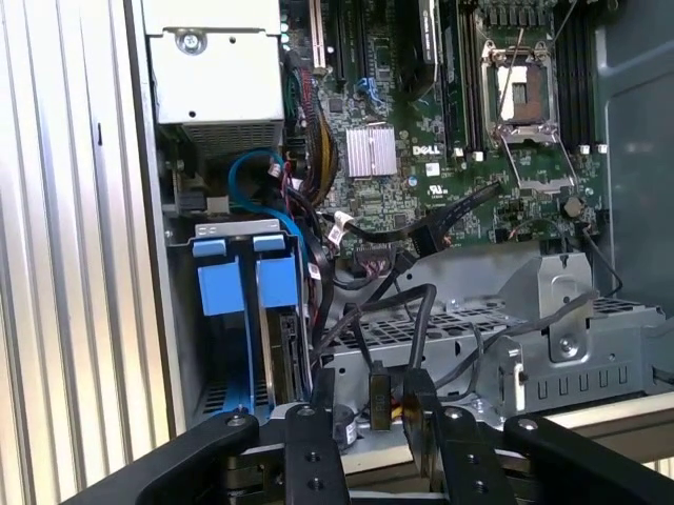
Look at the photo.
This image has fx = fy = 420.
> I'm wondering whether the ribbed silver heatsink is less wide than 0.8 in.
No
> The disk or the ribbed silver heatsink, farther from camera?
ribbed silver heatsink
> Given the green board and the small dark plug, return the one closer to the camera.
small dark plug
